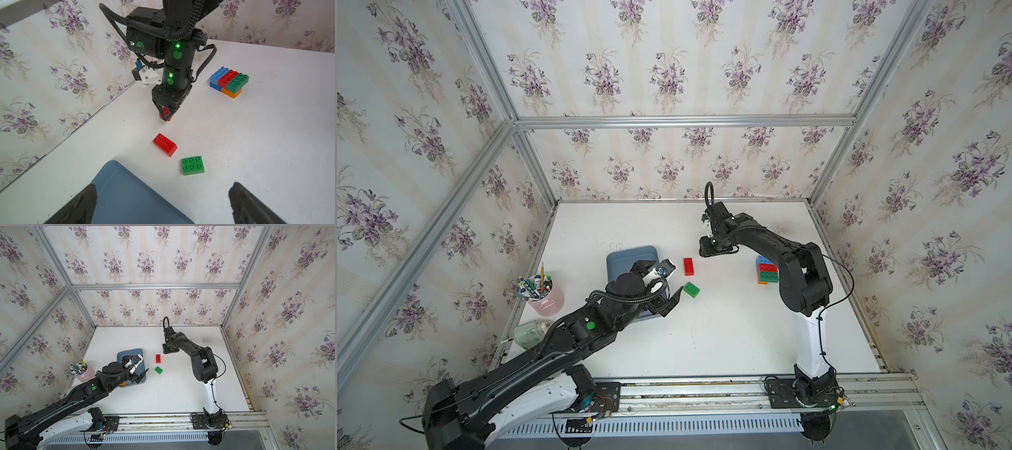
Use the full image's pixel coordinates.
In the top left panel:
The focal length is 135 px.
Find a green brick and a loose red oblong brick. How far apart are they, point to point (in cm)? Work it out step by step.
Green brick: at (193, 165), depth ~ 31.2 cm
Loose red oblong brick: at (165, 144), depth ~ 36.5 cm
Difference in the image plane ~ 7.3 cm
Depth difference = 36.5 - 31.2 = 5.3 cm
Distance = sqrt(difference in the image plane**2 + depth difference**2) = sqrt(7.3**2 + 5.3**2) = 9.0 cm
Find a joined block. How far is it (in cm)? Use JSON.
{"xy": [228, 79], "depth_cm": 42.1}
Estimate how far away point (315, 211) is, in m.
0.229
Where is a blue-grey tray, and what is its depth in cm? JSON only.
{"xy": [132, 203], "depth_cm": 31.8}
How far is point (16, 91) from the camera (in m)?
0.429
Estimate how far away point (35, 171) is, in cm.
47.2
